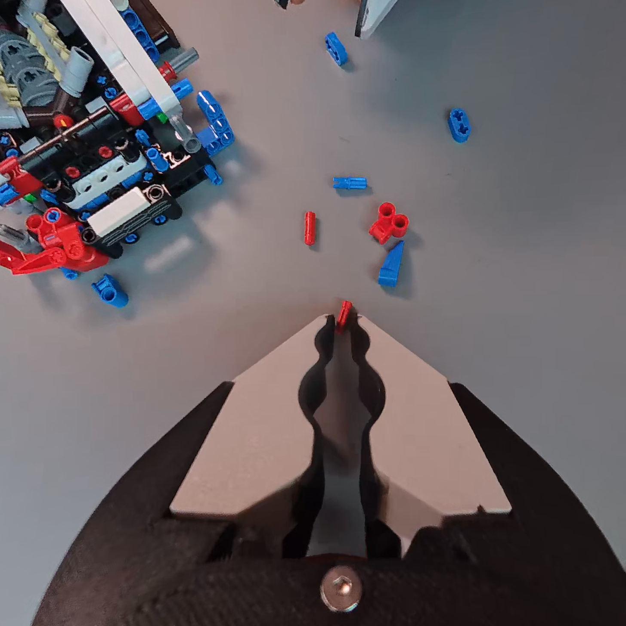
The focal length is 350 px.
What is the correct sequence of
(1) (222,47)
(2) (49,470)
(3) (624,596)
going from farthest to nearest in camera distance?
(1) (222,47) > (2) (49,470) > (3) (624,596)

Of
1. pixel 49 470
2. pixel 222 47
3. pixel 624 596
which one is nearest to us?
pixel 624 596

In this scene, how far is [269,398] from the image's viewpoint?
0.294 ft

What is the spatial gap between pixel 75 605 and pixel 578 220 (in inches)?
8.12

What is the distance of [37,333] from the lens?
174mm

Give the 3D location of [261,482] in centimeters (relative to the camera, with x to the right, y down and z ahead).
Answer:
(-1.0, 3.4, 6.7)

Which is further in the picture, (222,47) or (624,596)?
(222,47)

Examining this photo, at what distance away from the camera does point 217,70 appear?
200 millimetres

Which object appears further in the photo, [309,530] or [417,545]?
[309,530]

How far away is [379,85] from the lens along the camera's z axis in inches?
7.30

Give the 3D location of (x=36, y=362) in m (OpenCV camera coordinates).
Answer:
(-0.126, 0.025, 0.171)

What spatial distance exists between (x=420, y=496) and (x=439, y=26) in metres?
0.225

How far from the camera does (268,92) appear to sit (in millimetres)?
193

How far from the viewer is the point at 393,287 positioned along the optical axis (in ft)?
0.517

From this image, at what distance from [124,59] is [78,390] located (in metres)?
0.140

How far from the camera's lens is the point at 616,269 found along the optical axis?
14.5cm

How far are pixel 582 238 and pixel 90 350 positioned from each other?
0.756ft

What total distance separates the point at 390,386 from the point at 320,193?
0.114m

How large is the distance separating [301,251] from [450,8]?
0.150m

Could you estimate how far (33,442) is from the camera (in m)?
0.161

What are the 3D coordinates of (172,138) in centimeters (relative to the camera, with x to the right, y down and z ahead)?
(-6.9, -8.6, 19.4)

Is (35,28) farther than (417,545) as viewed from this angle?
Yes

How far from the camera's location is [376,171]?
174mm
